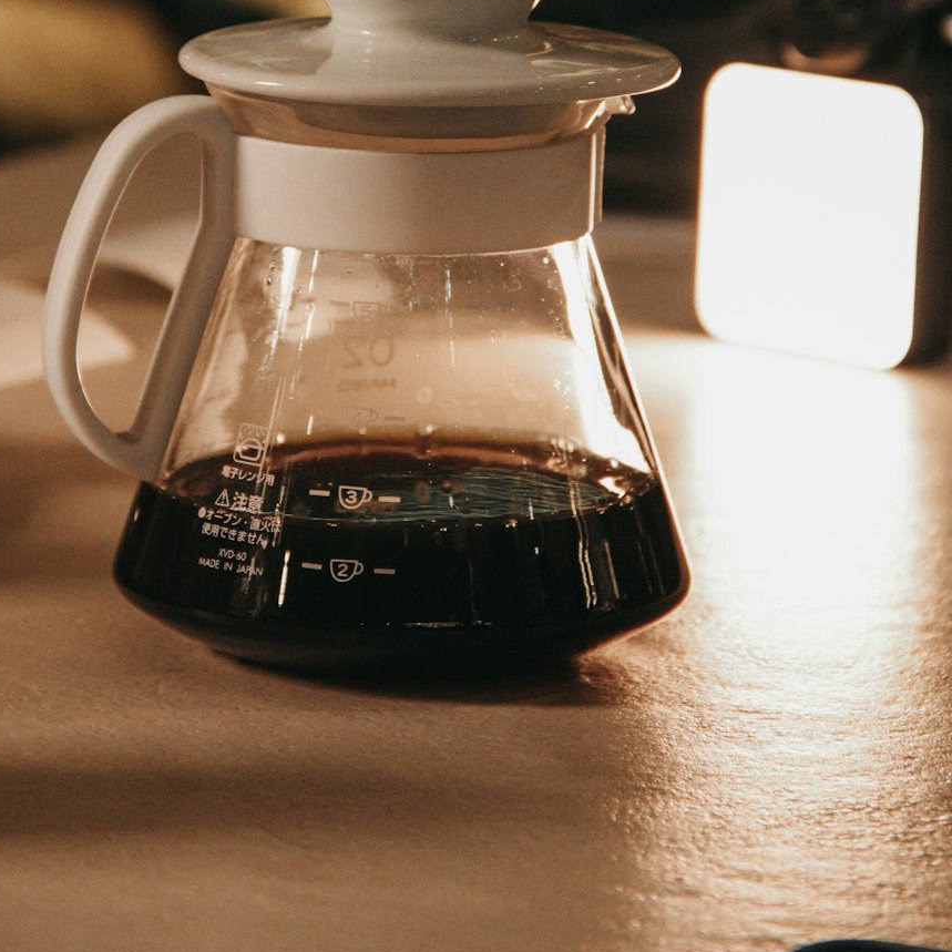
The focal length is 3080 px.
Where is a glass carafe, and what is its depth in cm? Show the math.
Pixel: (406, 462)
Opposite edges: (142, 488), (649, 442)
Apparent size = sqrt((649 - 142)^2 + (488 - 442)^2) = 509 px
Real size: about 10.7 cm
Depth = focal length * real size / apparent size = 3080 * 10.7 / 509 = 64.7 cm
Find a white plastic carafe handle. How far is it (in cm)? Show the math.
Pixel: (298, 219)
Opposite edges: (49, 309), (602, 135)
Apparent size = sqrt((602 - 49)^2 + (309 - 135)^2) = 580 px
Real size: about 12.1 cm
Depth = focal length * real size / apparent size = 3080 * 12.1 / 580 = 64.3 cm
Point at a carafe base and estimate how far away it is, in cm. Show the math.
Pixel: (403, 558)
Opposite edges: (115, 567), (683, 558)
Apparent size = sqrt((683 - 115)^2 + (567 - 558)^2) = 568 px
Real size: about 11.8 cm
Depth = focal length * real size / apparent size = 3080 * 11.8 / 568 = 64.0 cm
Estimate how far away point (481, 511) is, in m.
0.637
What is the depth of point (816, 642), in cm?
69.0
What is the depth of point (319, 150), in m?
0.636
